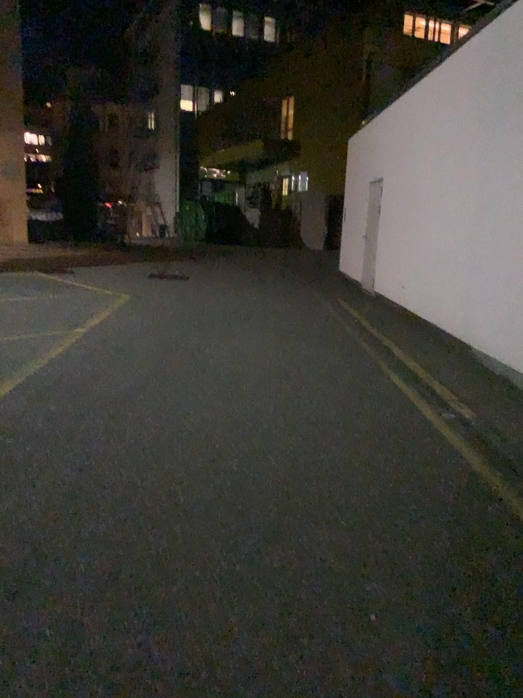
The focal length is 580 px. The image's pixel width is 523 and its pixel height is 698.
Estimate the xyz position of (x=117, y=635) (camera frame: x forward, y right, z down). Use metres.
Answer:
(1.97, -0.49, 1.00)

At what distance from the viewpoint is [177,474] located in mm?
3195

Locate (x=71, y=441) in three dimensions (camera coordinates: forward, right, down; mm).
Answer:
(3555, -1169, 618)

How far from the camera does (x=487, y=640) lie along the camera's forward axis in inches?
80.7

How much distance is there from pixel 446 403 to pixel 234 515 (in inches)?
99.5

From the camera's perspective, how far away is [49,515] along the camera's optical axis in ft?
8.85

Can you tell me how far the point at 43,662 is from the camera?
1.81 metres

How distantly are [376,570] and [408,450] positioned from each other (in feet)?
4.77

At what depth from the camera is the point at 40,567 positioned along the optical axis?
2311 millimetres

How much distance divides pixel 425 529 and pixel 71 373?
10.8 feet

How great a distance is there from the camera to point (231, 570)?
2365 mm

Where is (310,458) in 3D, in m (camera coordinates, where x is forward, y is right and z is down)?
(3.54, 0.31, 0.72)

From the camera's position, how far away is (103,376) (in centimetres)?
491

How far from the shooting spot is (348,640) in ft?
6.61

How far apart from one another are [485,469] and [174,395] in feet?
7.66

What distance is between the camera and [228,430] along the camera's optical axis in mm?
3910

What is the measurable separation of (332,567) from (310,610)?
31cm

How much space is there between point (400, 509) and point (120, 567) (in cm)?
144
